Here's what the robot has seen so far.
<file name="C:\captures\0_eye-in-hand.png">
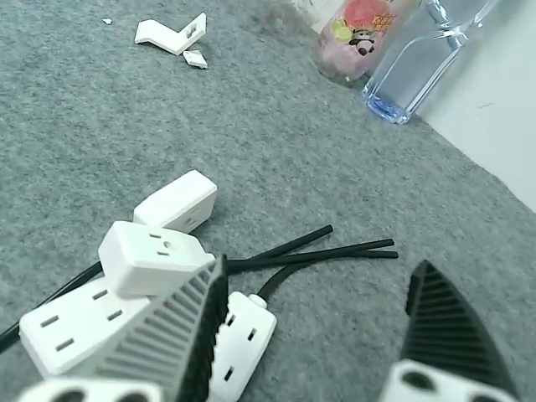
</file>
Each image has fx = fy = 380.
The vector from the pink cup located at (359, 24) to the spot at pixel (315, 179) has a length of 15 cm.
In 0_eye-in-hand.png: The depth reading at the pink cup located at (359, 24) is 31 cm.
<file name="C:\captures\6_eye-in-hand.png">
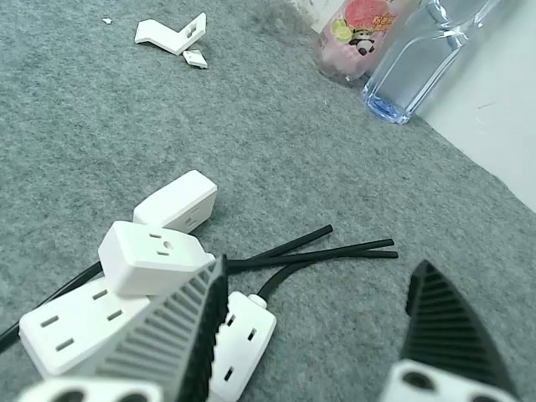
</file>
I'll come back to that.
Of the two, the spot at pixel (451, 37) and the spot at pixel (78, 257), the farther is the spot at pixel (451, 37).
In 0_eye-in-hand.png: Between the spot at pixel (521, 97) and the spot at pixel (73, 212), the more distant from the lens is the spot at pixel (521, 97).
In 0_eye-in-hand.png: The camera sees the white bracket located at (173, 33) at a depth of 28 cm.
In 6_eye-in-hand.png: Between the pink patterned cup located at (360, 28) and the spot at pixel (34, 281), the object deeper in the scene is the pink patterned cup located at (360, 28).
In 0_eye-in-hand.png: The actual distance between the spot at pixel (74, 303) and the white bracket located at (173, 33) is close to 22 cm.
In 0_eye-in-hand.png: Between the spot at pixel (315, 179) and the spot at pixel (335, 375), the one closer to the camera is the spot at pixel (335, 375).
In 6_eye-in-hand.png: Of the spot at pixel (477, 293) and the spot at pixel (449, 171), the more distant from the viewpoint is the spot at pixel (449, 171).
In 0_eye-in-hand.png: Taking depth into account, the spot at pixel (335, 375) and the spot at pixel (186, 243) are 10 cm apart.
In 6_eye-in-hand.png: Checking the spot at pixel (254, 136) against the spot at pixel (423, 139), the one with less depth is the spot at pixel (254, 136).
